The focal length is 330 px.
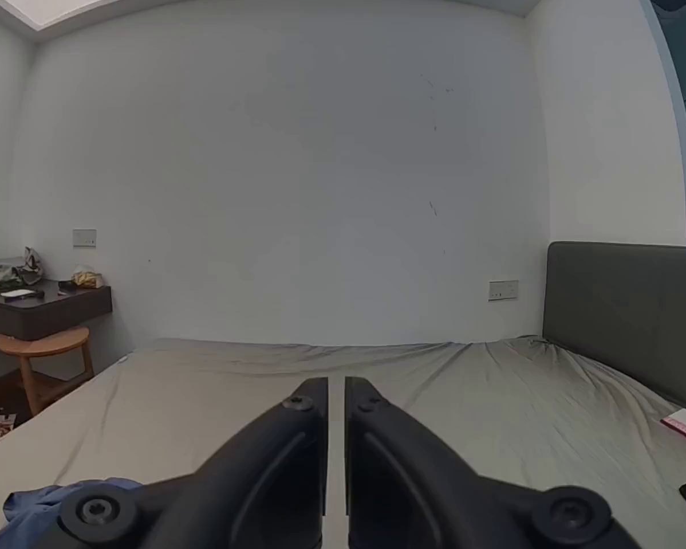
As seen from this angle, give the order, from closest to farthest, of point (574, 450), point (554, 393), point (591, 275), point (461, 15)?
point (574, 450), point (554, 393), point (591, 275), point (461, 15)

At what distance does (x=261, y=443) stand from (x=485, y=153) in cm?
165.3

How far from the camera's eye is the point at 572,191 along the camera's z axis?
1.289 metres

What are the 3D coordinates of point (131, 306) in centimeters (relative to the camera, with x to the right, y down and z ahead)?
(-107.4, 18.7, 143.5)

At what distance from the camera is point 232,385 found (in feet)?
3.486

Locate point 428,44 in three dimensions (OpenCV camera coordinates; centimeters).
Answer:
(44.5, -115.5, 134.2)

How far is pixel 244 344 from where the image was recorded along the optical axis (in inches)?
57.58

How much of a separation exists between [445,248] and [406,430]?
147.3 cm

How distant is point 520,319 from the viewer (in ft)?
5.015

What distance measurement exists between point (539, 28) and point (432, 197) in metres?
1.226

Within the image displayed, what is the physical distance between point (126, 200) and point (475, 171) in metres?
1.742

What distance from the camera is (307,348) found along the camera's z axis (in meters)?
1.447

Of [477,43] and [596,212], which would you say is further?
[477,43]

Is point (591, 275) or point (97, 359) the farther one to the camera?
point (97, 359)

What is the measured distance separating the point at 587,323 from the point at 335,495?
1.240 meters

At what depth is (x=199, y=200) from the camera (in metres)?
1.393

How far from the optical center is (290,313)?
1.471 m

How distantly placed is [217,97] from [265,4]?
1.964ft

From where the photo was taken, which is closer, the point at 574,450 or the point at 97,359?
the point at 574,450

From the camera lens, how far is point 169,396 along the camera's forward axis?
92.7cm

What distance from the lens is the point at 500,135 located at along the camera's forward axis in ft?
4.640

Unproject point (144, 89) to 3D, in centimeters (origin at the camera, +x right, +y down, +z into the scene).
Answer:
(-105.2, -94.7, 130.4)

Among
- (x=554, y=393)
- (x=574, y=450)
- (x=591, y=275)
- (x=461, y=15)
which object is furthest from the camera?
(x=461, y=15)
